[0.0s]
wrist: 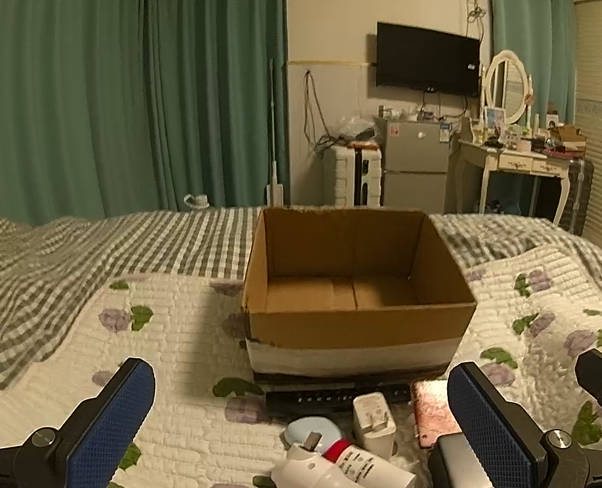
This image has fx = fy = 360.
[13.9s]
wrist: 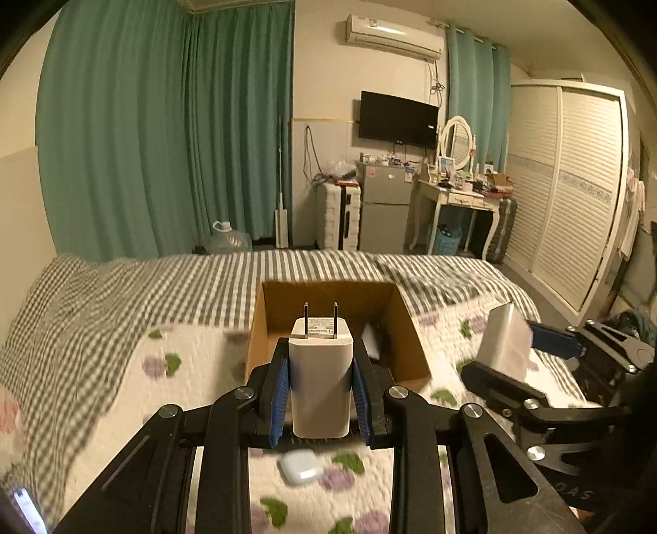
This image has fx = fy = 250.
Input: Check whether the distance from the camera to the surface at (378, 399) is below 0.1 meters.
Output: yes
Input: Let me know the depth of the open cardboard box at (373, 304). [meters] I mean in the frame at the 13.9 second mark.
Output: approximately 0.426 meters
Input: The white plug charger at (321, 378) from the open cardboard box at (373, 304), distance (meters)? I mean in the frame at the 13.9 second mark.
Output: approximately 0.338 meters
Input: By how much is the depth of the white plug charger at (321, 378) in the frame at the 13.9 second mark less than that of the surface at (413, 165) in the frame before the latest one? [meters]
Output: 1.824 meters
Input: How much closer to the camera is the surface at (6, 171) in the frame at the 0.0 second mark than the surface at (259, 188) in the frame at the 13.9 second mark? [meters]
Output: 1.225 meters
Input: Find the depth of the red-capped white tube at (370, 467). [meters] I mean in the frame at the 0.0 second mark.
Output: approximately 0.238 meters
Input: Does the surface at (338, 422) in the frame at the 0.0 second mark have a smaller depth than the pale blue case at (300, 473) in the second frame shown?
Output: no
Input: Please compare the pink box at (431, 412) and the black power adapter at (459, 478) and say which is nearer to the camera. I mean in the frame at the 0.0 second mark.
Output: the black power adapter
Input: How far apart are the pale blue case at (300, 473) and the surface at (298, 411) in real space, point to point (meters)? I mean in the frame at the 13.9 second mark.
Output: approximately 0.225 meters
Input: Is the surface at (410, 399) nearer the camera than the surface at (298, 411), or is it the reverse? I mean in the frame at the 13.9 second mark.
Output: the surface at (410, 399)
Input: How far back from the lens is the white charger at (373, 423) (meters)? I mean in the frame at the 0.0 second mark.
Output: approximately 0.267 meters
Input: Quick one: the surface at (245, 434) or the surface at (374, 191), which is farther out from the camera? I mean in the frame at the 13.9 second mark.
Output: the surface at (374, 191)
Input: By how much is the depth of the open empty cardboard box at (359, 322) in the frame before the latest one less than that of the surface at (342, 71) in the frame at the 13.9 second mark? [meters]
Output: 1.279 meters
